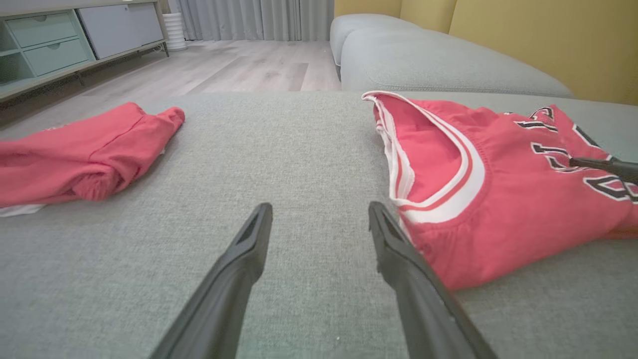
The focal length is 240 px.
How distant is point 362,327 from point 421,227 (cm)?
6.3 centimeters

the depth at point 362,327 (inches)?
5.2 inches

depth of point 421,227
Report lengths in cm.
12.9 centimeters

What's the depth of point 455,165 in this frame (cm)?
18.2 centimeters

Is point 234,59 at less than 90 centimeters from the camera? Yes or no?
No

